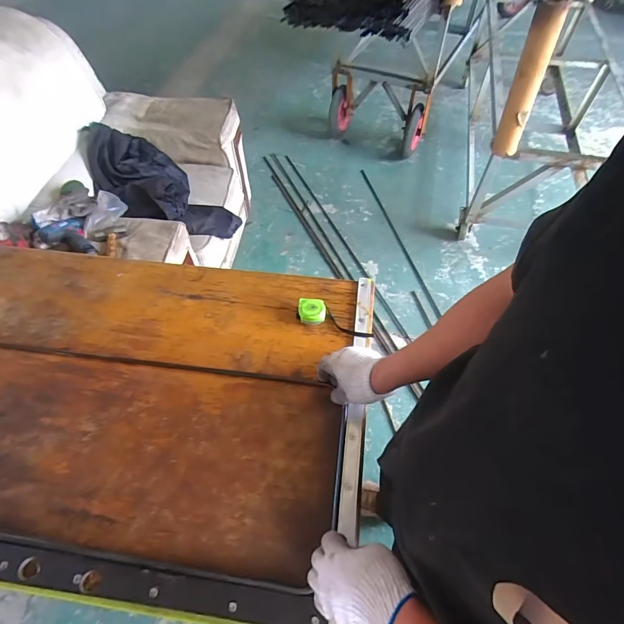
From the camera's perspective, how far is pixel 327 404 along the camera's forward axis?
69.9cm

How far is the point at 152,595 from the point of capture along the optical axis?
542 millimetres

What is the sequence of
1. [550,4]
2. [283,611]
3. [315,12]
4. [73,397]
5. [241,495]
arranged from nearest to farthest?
[283,611]
[241,495]
[73,397]
[550,4]
[315,12]

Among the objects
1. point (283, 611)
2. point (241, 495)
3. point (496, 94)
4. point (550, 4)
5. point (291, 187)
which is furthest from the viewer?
point (291, 187)

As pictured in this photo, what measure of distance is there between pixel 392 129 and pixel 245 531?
245.6 centimetres

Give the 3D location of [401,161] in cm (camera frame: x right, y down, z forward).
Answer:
(54.1, -91.0, 223.8)

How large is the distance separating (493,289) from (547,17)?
116.2 cm

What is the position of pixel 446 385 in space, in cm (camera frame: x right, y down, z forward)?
(15.5, 8.5, 42.8)

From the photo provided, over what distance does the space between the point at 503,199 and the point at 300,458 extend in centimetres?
154.8

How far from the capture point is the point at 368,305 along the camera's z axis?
0.81m

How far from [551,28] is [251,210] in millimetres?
1442

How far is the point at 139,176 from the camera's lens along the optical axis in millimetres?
1550

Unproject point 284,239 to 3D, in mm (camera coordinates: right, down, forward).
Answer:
(-141, -377, 1930)

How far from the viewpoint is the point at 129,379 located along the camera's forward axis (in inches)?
29.07

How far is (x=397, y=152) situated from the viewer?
234.5 cm

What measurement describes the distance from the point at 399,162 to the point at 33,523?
7.439ft

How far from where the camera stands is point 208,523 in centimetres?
60.3

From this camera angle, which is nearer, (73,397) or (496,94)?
(73,397)

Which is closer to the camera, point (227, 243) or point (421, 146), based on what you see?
point (227, 243)

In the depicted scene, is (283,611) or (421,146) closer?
(283,611)

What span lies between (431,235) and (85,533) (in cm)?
184.4

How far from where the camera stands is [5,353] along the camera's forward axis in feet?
2.52

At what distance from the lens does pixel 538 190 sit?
2008 millimetres
